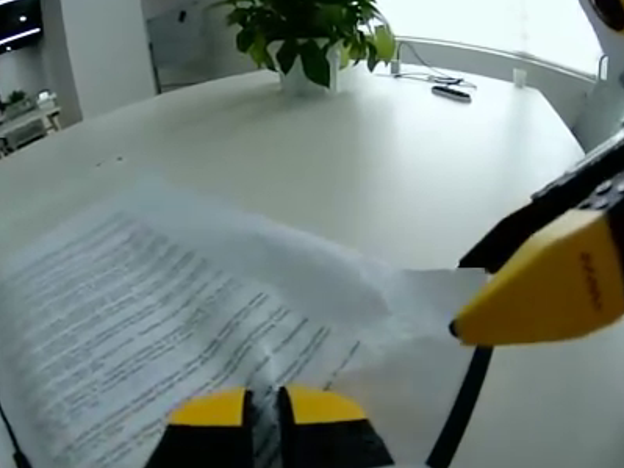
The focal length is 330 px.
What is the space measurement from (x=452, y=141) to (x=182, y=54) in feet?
10.666

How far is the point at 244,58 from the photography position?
2.528 metres

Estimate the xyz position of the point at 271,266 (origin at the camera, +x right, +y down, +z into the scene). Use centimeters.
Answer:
(-2.2, 1.8, 18.0)

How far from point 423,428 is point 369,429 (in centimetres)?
4.0

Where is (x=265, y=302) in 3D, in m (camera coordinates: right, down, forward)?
(-0.023, 0.034, 0.157)

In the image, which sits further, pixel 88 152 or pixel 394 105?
pixel 394 105

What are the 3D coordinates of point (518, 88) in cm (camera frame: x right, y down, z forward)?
(95.7, -64.7, 116.9)

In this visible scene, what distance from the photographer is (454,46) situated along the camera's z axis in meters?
1.748

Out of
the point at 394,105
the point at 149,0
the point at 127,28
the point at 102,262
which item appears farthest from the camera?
the point at 149,0

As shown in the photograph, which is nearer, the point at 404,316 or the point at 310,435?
the point at 310,435

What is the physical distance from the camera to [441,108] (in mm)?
592

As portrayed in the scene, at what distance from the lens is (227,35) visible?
8.099 feet

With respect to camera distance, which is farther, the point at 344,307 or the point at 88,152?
the point at 88,152

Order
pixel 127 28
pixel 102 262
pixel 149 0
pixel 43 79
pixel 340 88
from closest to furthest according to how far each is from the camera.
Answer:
pixel 102 262 → pixel 340 88 → pixel 127 28 → pixel 149 0 → pixel 43 79

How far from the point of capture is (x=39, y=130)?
2671mm

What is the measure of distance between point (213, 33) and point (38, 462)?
3.201m

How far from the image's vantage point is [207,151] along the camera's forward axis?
1.278ft

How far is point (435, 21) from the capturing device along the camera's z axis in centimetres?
173.8

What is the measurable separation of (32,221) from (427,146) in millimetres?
474

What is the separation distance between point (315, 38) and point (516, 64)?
179.6cm

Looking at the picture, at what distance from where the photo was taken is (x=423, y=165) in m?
0.332

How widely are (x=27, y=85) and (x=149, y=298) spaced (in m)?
6.955

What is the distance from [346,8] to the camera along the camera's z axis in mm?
532
